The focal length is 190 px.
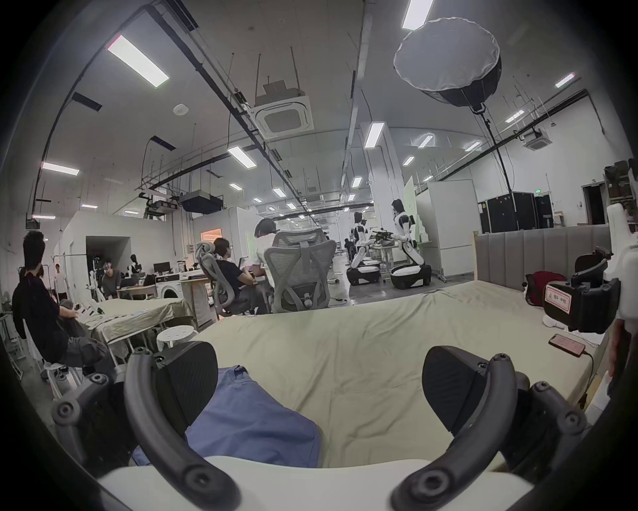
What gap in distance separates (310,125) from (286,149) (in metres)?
3.70

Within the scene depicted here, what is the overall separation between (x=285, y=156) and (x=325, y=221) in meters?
3.11

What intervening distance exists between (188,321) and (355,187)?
278.14 inches

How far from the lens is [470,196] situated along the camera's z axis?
8.641 ft

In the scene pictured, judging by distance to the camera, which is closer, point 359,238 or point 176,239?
point 359,238

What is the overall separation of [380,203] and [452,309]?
5.55m

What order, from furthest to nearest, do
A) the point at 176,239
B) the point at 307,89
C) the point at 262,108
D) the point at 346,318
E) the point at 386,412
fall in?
the point at 176,239, the point at 307,89, the point at 262,108, the point at 346,318, the point at 386,412

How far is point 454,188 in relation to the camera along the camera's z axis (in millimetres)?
2701

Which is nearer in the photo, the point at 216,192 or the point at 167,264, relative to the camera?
the point at 167,264

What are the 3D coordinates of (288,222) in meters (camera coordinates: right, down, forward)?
(-1.322, -1.445, 8.039)

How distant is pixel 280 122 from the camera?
110.20 inches

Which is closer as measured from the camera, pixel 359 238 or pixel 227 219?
pixel 359 238

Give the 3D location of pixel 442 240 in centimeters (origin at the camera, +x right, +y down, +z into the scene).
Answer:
(214.9, -27.6, 286.4)

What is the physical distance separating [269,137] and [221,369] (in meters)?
3.87

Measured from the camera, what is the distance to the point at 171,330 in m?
1.07

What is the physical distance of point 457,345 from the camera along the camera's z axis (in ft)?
1.67

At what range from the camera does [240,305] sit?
1.69 metres

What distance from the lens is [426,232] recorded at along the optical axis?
3.38 metres

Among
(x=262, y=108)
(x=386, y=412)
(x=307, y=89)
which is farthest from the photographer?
(x=307, y=89)

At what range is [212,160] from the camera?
4.04 m

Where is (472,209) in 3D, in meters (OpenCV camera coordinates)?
(2.783, -0.845, 2.654)

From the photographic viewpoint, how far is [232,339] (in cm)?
87.5

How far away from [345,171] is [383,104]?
9.977 ft
